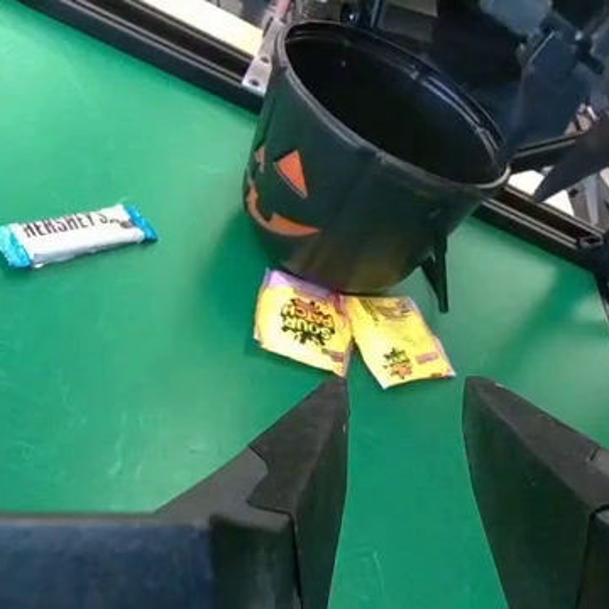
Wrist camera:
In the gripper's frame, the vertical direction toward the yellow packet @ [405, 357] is down.
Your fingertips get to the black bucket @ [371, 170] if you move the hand 0.6 cm left, 2.3 cm up and 22.2 cm forward.
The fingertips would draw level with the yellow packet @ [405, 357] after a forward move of 27.0 cm.
